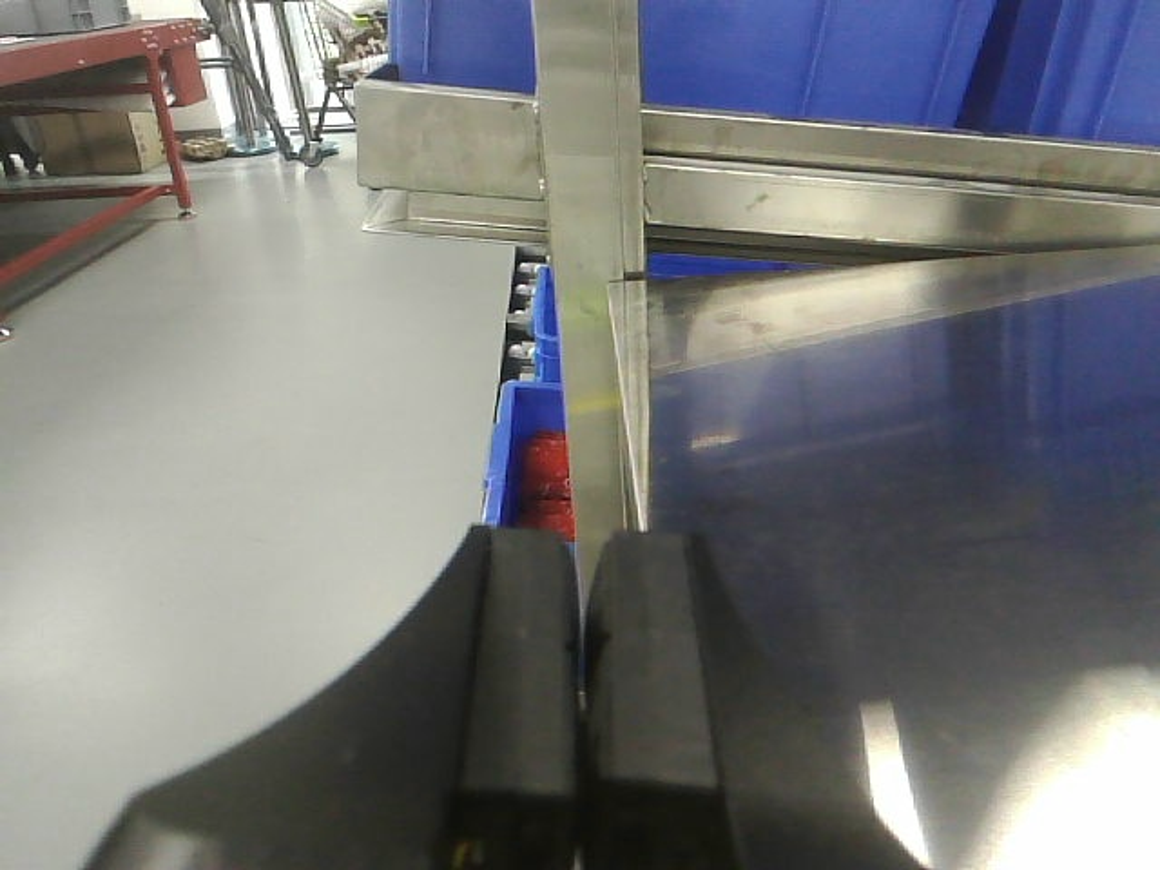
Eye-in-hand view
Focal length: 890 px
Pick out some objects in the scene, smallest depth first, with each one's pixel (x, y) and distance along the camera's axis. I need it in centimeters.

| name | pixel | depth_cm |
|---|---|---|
| blue plastic bin | [1090, 69] | 64.5 |
| blue panel | [1113, 96] | 65.1 |
| blue panel | [484, 44] | 66.3 |
| blue panel | [698, 53] | 68.7 |
| blue plastic bin | [878, 60] | 69.6 |
| blue plastic bin | [526, 410] | 110.3 |

